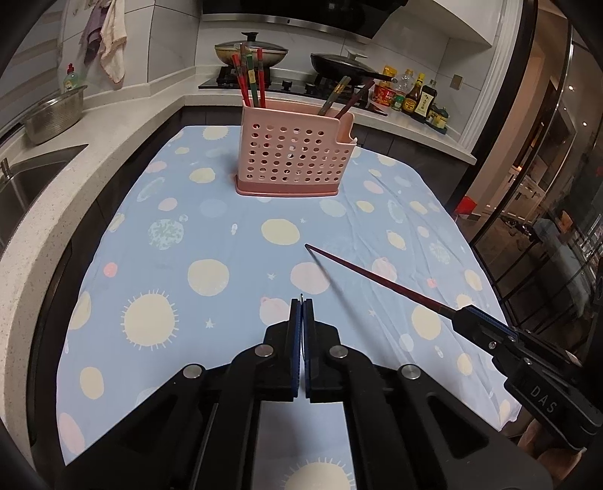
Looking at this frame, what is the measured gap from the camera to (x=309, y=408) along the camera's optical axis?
6.95 inches

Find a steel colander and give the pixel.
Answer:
(57, 113)

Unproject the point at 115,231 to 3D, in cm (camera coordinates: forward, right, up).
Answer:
(24.7, -26.1, 1.8)

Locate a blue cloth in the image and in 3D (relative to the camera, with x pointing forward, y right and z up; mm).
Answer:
(211, 234), at (291, -120, 14)

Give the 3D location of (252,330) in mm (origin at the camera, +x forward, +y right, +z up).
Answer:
(220, -50, -87)

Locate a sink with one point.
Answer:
(23, 185)

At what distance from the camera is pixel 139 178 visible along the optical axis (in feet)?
1.109

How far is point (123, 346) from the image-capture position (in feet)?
0.542

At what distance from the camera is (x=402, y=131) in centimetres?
77.1

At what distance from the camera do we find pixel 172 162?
0.383 meters

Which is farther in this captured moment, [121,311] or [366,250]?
[366,250]

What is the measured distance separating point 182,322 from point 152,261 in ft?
0.298

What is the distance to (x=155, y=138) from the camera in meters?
0.447

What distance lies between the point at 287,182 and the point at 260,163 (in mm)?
58

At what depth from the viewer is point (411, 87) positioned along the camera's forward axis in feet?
3.352

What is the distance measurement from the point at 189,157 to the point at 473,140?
1.268 meters

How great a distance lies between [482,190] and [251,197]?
2.399 m

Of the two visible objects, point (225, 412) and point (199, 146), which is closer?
point (225, 412)

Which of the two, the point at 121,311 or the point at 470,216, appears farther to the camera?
the point at 470,216

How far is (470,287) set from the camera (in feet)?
1.093

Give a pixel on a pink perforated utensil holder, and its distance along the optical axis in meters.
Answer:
[295, 153], 0.327 meters
